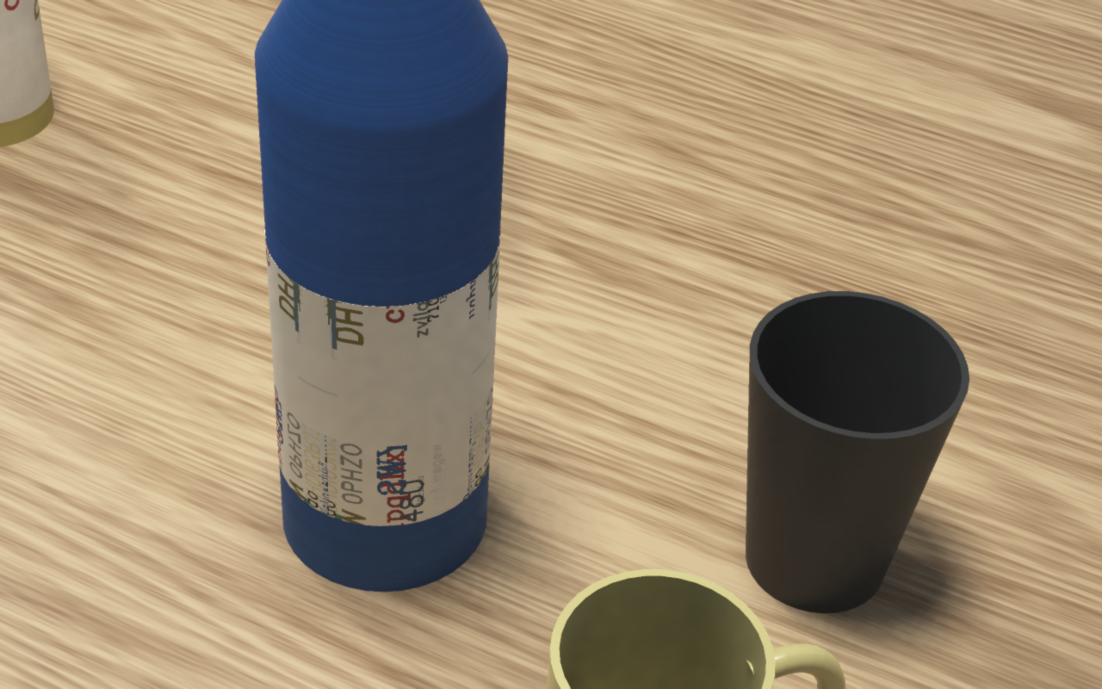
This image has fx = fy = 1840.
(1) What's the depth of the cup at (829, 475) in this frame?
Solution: 70.0 cm
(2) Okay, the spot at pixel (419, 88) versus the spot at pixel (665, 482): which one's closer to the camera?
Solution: The spot at pixel (419, 88)
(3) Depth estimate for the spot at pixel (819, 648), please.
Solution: 63.4 cm
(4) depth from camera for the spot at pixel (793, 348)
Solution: 75.0 cm
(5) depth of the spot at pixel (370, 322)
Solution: 66.3 cm
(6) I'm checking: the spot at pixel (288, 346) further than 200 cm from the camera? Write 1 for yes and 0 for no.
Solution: 0
